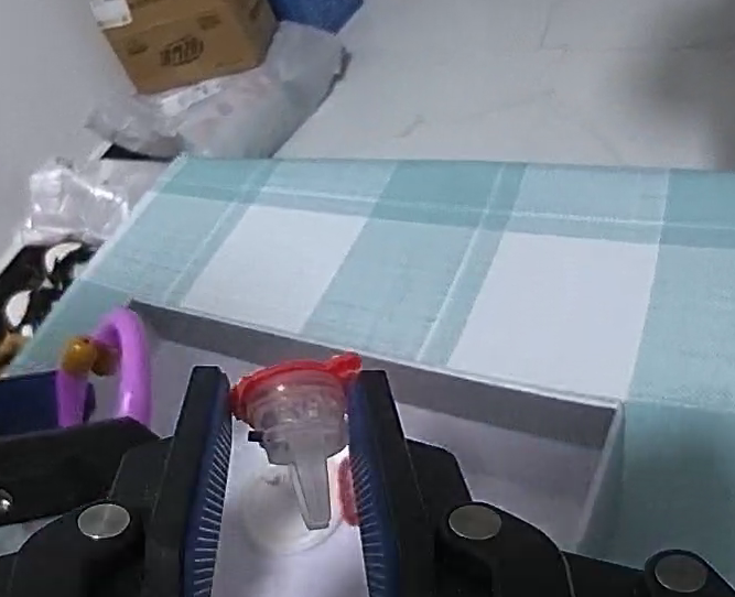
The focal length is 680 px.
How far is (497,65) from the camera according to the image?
1130 mm

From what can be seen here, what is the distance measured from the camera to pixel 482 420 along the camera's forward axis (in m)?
0.194

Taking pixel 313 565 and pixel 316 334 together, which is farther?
pixel 316 334

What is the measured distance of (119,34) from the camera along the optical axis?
1.074 meters

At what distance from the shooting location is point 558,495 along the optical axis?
20.1cm

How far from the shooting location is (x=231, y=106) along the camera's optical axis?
42.16 inches

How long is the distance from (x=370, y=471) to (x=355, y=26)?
4.645 feet

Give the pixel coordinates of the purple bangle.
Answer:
[125, 356]

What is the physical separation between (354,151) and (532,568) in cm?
105.5

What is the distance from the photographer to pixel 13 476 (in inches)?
4.53

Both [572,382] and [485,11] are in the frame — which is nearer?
[572,382]

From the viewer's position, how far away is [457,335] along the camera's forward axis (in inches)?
10.62

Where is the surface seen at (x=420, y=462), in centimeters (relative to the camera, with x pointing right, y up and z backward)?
(0.8, -2.4, -10.0)

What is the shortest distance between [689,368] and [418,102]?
0.972m

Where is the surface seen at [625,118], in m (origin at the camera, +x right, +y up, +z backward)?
(0.392, 0.258, -0.943)

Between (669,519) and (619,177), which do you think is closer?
(669,519)

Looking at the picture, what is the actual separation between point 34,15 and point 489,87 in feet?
2.664

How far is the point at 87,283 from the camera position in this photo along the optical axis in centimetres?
36.2

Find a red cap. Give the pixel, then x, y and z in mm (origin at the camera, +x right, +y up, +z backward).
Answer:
(295, 403), at (-13, -19, -123)
